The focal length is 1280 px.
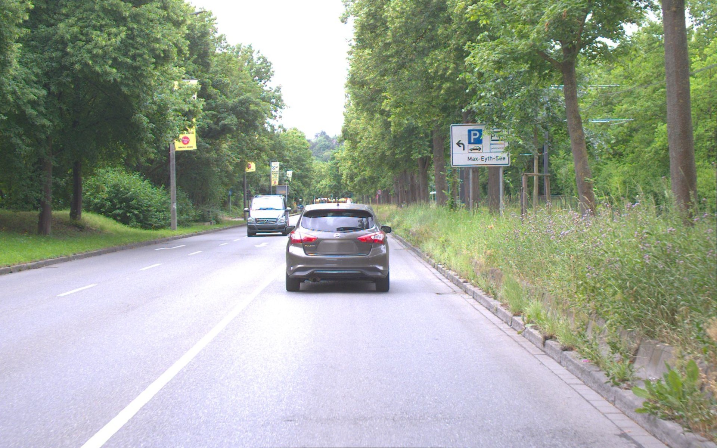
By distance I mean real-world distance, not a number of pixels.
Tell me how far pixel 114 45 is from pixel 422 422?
35.4m

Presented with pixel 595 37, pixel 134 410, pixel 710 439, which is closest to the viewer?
pixel 710 439

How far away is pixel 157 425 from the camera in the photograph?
8.77 meters

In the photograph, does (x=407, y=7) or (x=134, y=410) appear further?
(x=407, y=7)

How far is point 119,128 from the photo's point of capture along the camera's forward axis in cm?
4884

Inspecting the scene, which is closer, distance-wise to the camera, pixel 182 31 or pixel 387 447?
pixel 387 447

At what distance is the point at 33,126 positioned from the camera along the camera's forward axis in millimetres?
41837

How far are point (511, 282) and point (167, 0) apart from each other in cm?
3041

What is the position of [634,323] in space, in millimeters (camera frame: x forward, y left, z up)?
(11048, -2406, -895)

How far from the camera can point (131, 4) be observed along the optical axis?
43.6m

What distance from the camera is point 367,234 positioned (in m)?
20.7

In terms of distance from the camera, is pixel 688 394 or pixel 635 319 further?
pixel 635 319

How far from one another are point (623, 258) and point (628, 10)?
13.1 meters

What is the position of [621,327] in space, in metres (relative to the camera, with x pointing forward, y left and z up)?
(11.68, -2.43, -0.98)

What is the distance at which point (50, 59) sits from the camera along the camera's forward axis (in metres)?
42.9

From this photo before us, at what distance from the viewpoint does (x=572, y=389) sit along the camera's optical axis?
1050 cm

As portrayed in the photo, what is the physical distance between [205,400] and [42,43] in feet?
118

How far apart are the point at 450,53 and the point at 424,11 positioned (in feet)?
5.18

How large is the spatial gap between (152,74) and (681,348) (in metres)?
35.1

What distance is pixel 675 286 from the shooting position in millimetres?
10340

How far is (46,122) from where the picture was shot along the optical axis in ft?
143

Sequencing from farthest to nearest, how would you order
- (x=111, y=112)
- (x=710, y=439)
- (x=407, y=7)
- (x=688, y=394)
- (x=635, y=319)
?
(x=111, y=112) → (x=407, y=7) → (x=635, y=319) → (x=688, y=394) → (x=710, y=439)

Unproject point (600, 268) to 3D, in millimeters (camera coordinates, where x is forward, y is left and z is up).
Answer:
(12549, -2394, -480)
